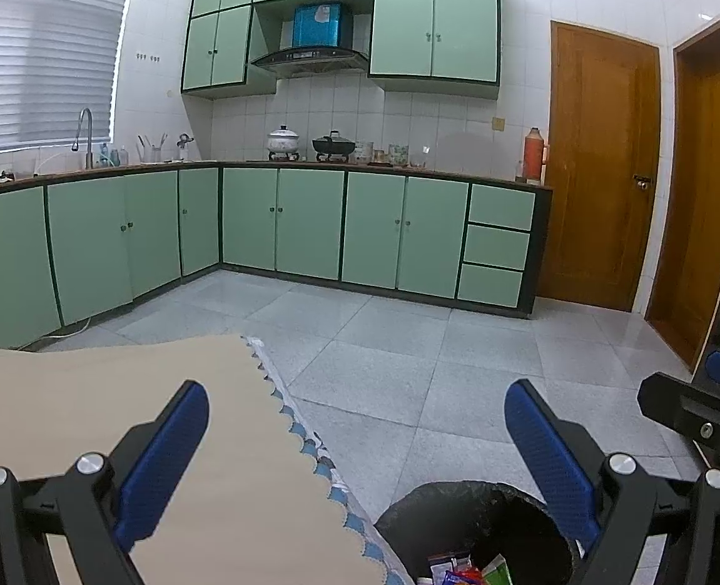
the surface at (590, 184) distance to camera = 7.4ft
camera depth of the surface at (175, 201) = 6.9ft
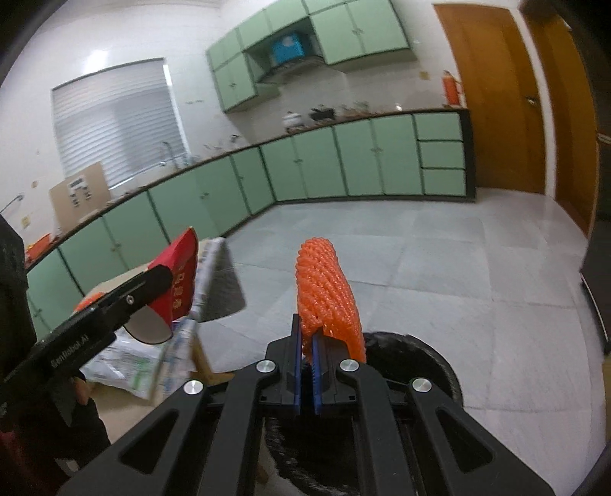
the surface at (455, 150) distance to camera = 4.5ft
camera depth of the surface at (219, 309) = 2.2ft
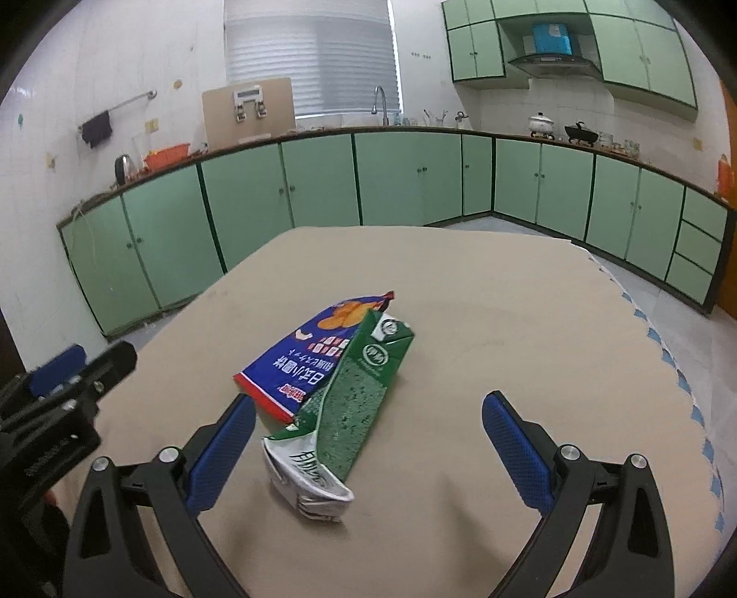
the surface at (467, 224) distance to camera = 6.9ft
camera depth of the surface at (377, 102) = 6.0ft
